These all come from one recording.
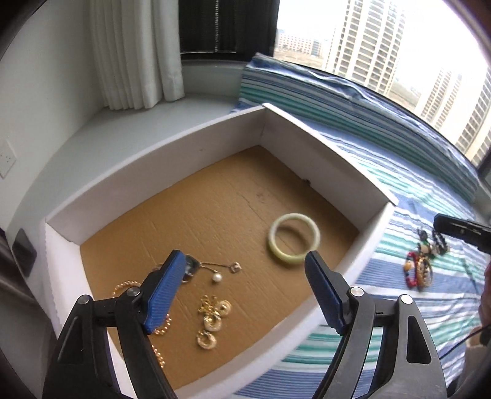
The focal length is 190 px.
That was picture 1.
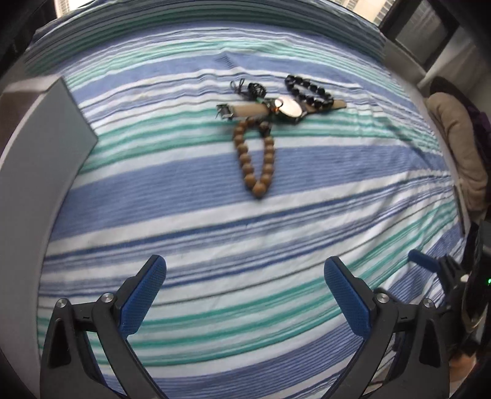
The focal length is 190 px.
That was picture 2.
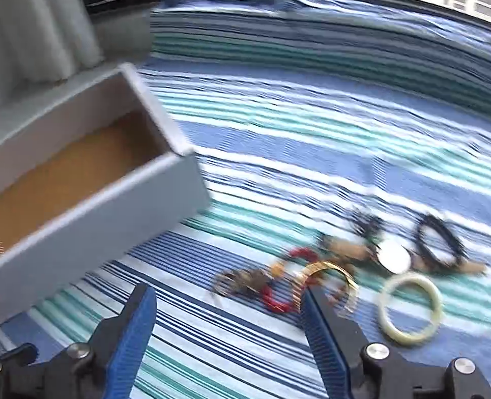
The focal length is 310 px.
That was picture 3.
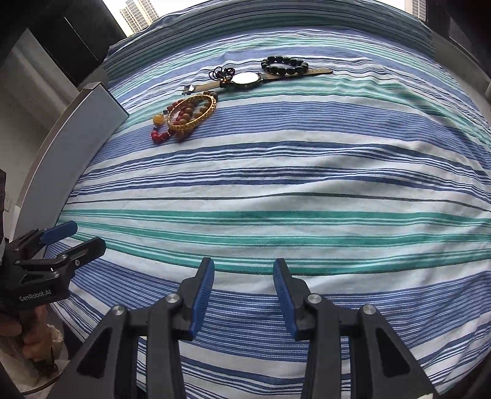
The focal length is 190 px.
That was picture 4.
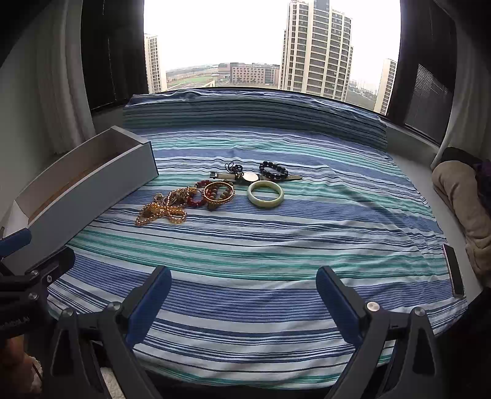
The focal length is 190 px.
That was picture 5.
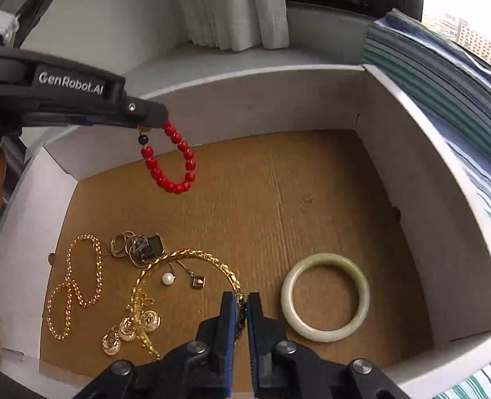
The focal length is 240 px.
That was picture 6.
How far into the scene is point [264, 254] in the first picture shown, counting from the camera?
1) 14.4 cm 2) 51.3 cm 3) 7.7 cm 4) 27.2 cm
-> 4)
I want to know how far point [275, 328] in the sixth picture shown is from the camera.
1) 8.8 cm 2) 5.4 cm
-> 1)
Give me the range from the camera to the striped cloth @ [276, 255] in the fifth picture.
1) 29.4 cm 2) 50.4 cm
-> 1)
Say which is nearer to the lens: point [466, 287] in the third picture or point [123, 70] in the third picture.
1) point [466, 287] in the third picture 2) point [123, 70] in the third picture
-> 1)
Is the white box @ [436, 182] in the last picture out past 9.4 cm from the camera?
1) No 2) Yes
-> 2)
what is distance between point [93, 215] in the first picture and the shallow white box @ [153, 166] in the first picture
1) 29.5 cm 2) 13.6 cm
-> 2)
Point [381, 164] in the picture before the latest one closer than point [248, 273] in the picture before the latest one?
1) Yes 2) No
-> 2)
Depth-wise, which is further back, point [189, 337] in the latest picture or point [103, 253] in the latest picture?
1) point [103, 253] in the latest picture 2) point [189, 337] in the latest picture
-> 1)
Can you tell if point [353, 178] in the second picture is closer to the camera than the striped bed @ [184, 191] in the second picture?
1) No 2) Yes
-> 1)
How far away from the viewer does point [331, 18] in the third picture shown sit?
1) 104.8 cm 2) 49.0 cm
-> 2)
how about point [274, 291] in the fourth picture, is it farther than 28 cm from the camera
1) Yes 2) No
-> 2)
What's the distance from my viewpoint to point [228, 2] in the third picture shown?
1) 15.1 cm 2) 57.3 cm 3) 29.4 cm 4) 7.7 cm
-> 2)
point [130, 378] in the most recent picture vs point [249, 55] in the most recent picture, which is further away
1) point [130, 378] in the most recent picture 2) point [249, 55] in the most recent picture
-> 2)
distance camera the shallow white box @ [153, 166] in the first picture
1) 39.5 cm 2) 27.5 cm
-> 2)
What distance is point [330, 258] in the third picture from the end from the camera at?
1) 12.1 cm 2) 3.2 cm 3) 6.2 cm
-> 1)
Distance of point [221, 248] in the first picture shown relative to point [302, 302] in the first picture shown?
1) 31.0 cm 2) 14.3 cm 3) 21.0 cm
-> 2)
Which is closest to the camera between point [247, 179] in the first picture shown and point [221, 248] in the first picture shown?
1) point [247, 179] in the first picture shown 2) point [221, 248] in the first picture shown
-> 2)
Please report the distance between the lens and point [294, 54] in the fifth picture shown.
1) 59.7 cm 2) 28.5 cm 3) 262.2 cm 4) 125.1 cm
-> 1)
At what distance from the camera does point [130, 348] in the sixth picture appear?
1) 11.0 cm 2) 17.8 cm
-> 2)
